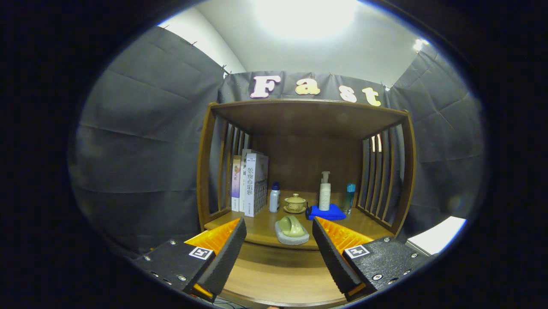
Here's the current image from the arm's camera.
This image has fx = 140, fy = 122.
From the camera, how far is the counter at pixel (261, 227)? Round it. 14 inches
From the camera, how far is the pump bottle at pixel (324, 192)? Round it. 20 inches
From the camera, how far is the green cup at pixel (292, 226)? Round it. 11 inches
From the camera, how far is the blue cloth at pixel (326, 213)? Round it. 18 inches
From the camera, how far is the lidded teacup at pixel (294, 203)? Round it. 19 inches
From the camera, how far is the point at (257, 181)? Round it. 18 inches
